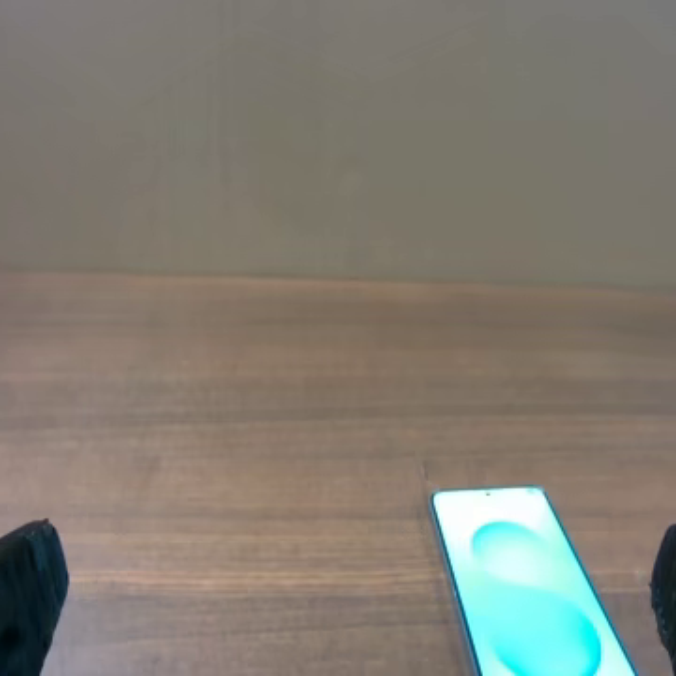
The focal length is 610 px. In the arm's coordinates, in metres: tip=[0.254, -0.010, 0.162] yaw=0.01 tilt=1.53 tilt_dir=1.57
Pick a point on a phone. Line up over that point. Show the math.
Phone: pixel (537, 622)
Spot straight below the gripper: below the picture
Error right in the picture ≈ 0.091 m
Error up in the picture ≈ 0.118 m
Picture right, in the arm's axes = (cos(yaw), sin(yaw)) = (cos(0.01), sin(0.01)) = (1.000, 0.010)
Picture up, in the arm's axes = (-sin(yaw), cos(yaw)) = (-0.010, 1.000)
Move = error right * picture right + error up * picture up = 0.091 * (1.000, 0.010) + 0.118 * (-0.010, 1.000) = (0.090, 0.119) m
Target = tip + move = (0.254, -0.010) + (0.090, 0.119) = (0.344, 0.109) m
Length of the move = sqrt(0.090^2 + 0.119^2) = 0.149 m
Lined up to begin with (within 0.02 m)? 0.149 >= 0.02, so no
